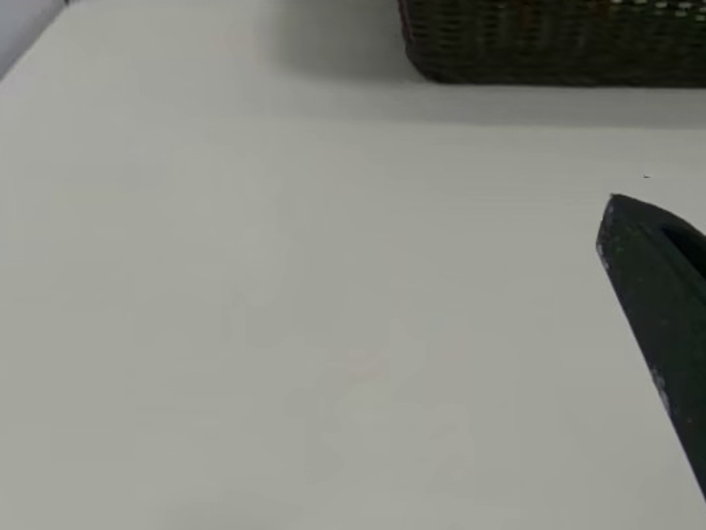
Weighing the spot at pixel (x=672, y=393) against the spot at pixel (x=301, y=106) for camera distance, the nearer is the spot at pixel (x=672, y=393).
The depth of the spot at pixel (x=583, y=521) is twenty-six centimetres.
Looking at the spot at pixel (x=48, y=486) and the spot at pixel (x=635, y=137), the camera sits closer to the spot at pixel (x=48, y=486).
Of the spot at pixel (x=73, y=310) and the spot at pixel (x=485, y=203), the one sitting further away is the spot at pixel (x=485, y=203).
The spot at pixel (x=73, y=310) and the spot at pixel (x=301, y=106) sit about twenty centimetres from each other.
